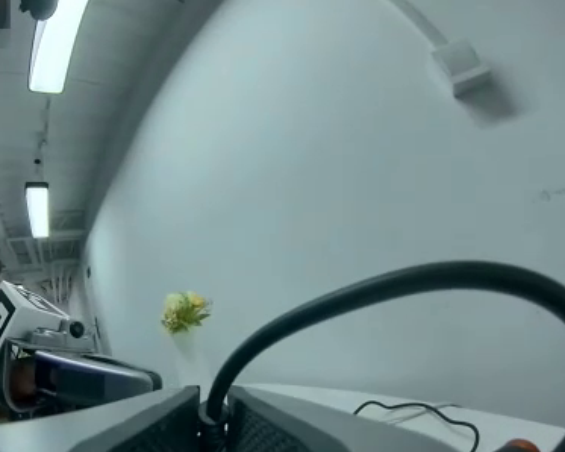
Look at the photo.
Pixel (x=12, y=220) lies at roughly 1614 millimetres from the camera.
Relative to the camera, pixel (x=152, y=106) is deeper than pixel (x=380, y=392) by 713 millimetres.
Comparing pixel (x=62, y=135) and pixel (x=79, y=219), the smaller distance from the camera belongs to pixel (x=62, y=135).
The distance between the lens and pixel (x=179, y=331) is 506 millimetres.
The direct distance between pixel (x=62, y=135) and pixel (x=179, y=331) works out to 2023 millimetres.
Pixel (x=273, y=266) has a depth from the camera of 670 millimetres.
From pixel (x=152, y=106) to pixel (x=273, y=266) it is 1205 millimetres.
